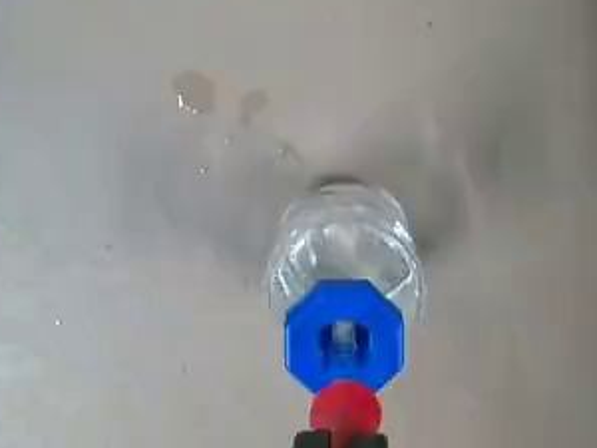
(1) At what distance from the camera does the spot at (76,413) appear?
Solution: approx. 35.1 centimetres
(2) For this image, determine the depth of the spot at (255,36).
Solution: approx. 30.5 centimetres
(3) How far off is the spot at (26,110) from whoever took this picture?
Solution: approx. 31.9 centimetres
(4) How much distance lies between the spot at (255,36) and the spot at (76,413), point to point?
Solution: approx. 18.1 centimetres
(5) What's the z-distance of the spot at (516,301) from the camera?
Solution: approx. 32.4 centimetres
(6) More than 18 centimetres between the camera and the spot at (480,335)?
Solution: yes
